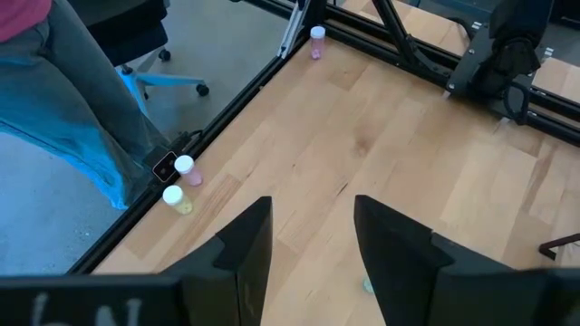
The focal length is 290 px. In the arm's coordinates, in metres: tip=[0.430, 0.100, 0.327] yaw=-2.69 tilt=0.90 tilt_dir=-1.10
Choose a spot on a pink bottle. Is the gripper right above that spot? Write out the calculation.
Pink bottle: pixel (184, 164)
Going straight down, the gripper lands at: (301, 299)
Error right in the image ≈ -0.170 m
Error up in the image ≈ 0.172 m
Image right, in the arm's axes = (cos(yaw), sin(yaw)) = (cos(-2.69), sin(-2.69)) = (-0.900, -0.436)
Image up, in the arm's axes = (-sin(yaw), cos(yaw)) = (0.436, -0.900)
Move = error right * image right + error up * image up = -0.170 * (-0.900, -0.436) + 0.172 * (0.436, -0.900) = (0.228, -0.081) m
New position = tip + move = (0.430, 0.100) + (0.228, -0.081) = (0.658, 0.019) m
Distance to move = sqrt(0.228^2 + (-0.081)^2) = 0.242 m
Lined up (within 0.02 m)? 0.242 >= 0.02, so no
